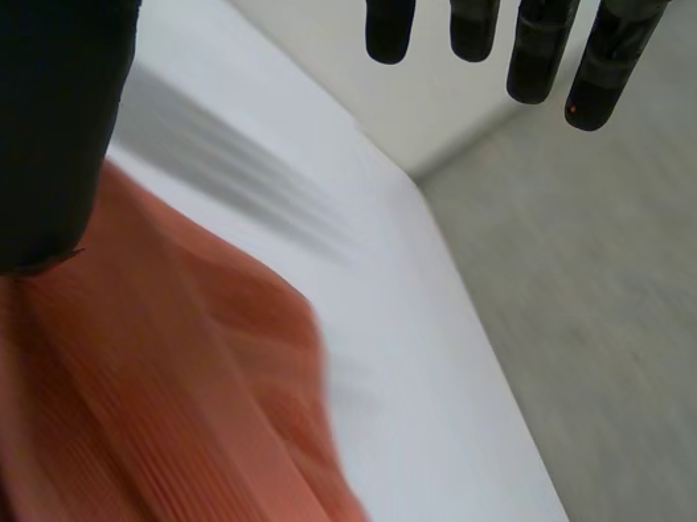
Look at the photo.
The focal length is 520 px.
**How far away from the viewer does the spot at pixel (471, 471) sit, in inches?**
16.2 inches, roughly.

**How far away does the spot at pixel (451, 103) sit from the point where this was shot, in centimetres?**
It's roughly 74.5 centimetres from the lens.

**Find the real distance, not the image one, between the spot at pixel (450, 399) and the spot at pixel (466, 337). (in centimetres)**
Close to 15.0 centimetres.

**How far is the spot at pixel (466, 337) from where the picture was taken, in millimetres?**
It's 596 millimetres away.

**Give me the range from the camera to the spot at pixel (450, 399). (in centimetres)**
45.7 centimetres, roughly.

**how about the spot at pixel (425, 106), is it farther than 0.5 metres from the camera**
yes

